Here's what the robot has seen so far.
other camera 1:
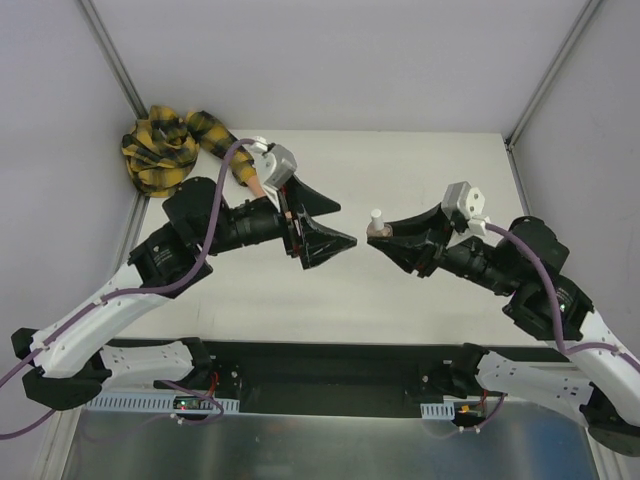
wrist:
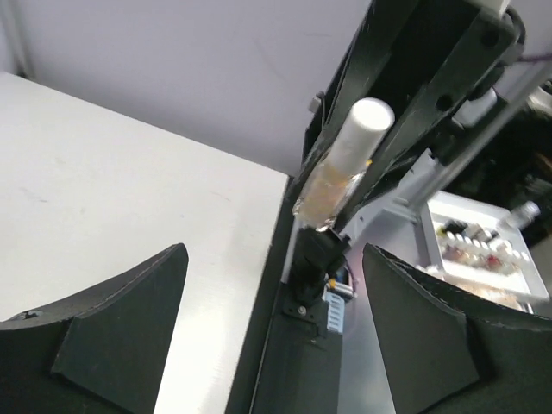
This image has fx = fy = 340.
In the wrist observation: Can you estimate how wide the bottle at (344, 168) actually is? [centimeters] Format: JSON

{"result_cm": 1.8}

